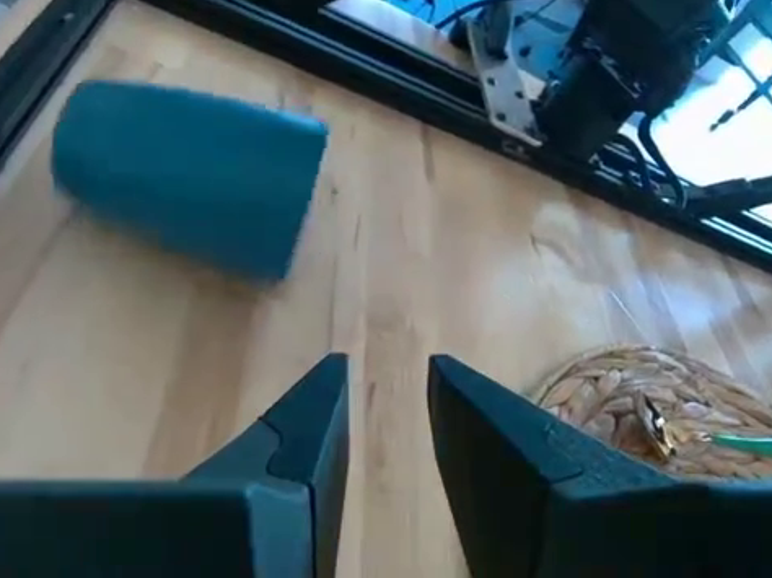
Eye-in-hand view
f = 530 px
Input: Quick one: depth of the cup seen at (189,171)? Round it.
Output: 0.20 m
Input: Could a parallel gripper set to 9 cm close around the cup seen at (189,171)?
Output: yes
